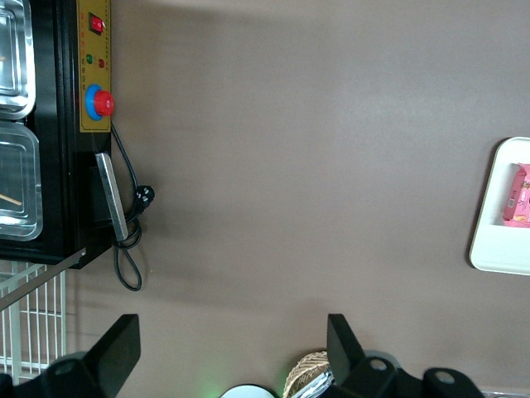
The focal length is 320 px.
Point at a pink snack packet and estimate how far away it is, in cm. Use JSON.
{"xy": [516, 215], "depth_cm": 57.5}
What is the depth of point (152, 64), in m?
0.579
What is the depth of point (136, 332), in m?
0.133
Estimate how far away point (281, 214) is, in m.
0.626
